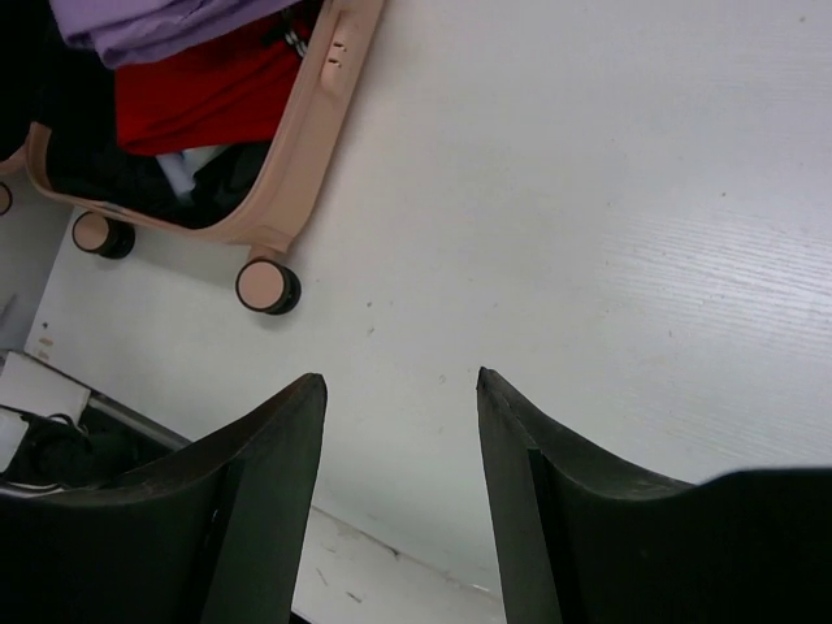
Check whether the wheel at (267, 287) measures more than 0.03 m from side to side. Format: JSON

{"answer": true}

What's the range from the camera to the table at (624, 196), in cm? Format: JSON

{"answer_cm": 43.1}

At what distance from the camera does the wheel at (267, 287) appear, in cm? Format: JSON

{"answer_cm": 50.5}

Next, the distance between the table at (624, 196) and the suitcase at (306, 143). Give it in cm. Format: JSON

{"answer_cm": 28.9}

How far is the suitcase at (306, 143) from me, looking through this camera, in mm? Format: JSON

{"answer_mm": 478}

